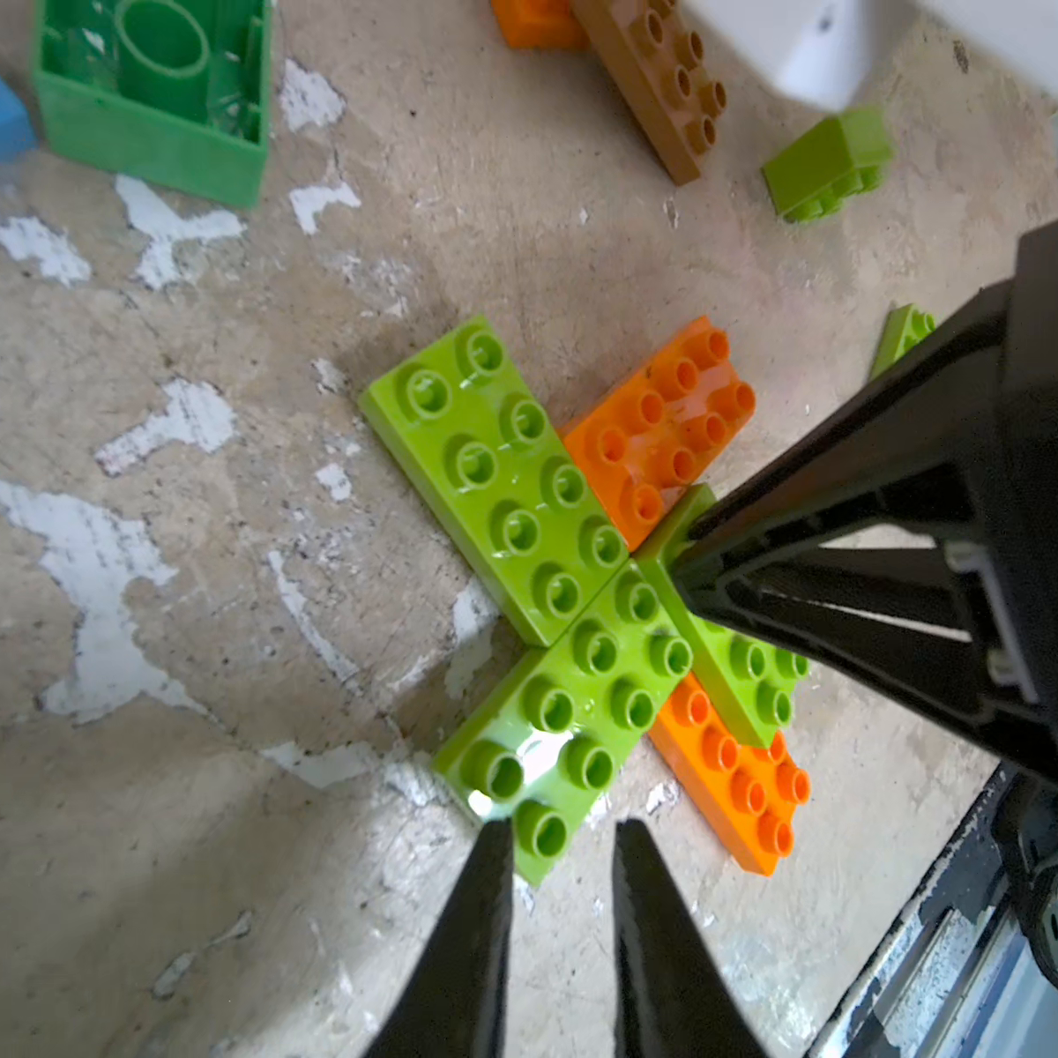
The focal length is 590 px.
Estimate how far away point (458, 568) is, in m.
0.141
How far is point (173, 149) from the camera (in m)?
0.103
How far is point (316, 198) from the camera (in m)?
0.132
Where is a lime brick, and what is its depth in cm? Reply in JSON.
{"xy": [461, 424], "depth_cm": 12.4}
